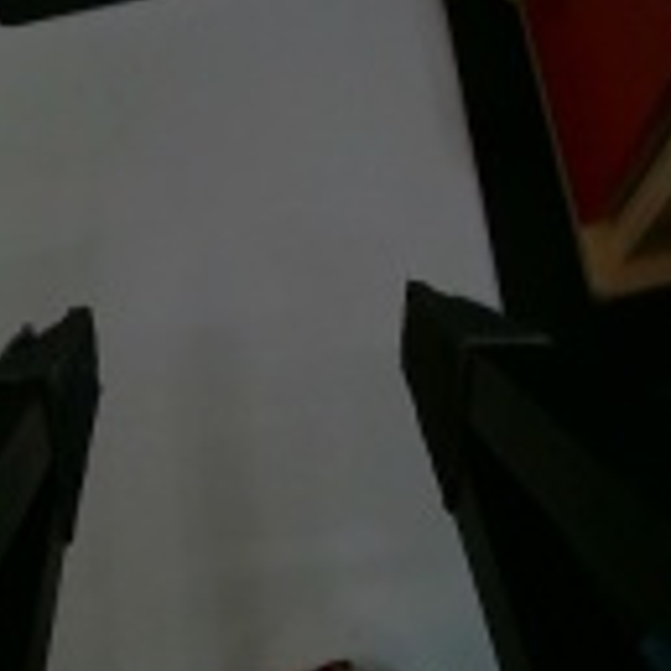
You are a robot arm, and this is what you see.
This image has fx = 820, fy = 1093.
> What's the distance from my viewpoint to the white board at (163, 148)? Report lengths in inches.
10.7
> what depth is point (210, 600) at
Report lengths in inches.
9.6
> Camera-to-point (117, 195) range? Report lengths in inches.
10.6
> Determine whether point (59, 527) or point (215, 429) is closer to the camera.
point (59, 527)
